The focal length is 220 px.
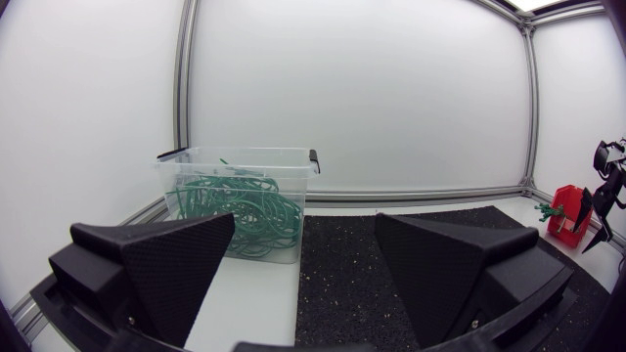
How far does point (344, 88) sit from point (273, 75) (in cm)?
20.4

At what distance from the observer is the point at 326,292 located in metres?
0.27

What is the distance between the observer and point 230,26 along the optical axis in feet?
1.84

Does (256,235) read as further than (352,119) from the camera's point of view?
No

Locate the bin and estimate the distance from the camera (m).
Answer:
(240, 196), 0.315 m

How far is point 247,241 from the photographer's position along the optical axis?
34.0 cm

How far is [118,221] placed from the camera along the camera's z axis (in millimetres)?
342

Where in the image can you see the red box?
(566, 211)

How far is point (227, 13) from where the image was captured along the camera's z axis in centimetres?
55.2

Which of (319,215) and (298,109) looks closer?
(319,215)

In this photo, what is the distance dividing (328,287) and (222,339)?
0.535 feet

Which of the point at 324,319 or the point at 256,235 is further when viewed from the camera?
the point at 256,235

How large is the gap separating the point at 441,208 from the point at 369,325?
49.4 cm

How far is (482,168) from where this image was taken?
2.031ft

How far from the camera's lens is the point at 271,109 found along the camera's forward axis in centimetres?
60.8

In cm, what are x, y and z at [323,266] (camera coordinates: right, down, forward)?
(3.2, 17.3, 33.0)

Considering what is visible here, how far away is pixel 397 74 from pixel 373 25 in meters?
0.17

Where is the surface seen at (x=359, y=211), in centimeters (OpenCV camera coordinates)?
(14.9, 14.0, 56.9)

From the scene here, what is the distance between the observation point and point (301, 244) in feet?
1.29
